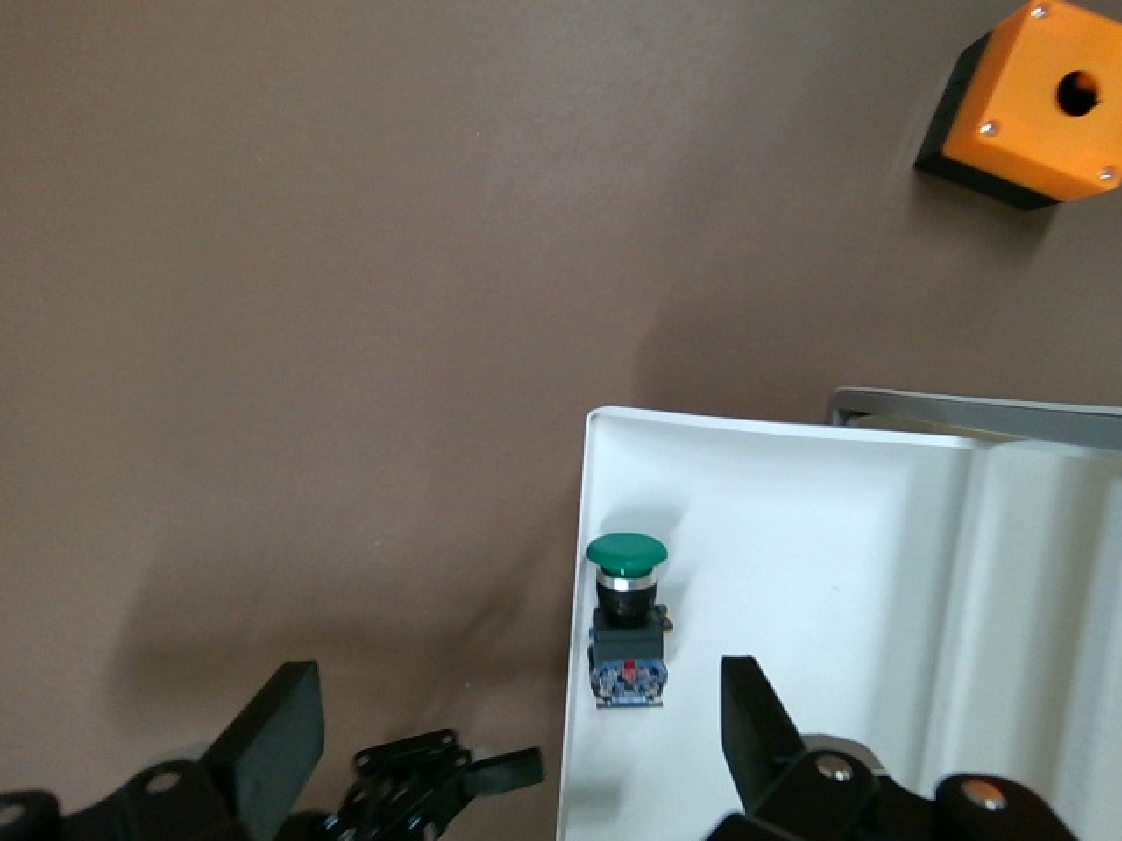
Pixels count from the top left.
the green-capped button longest dimension: 0.038 metres
